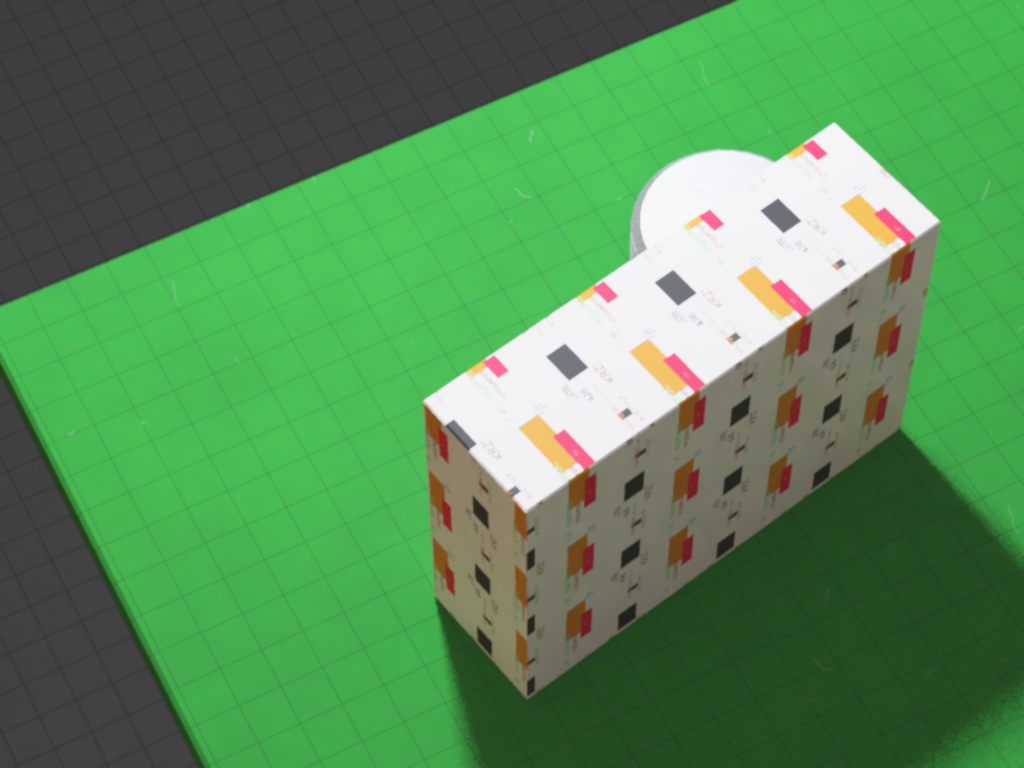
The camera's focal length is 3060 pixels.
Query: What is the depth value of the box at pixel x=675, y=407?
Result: 3.8 feet
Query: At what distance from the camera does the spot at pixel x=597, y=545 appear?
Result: 4.0 feet
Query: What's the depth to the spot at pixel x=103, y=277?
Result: 4.6 feet
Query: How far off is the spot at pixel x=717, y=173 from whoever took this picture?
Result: 4.5 feet
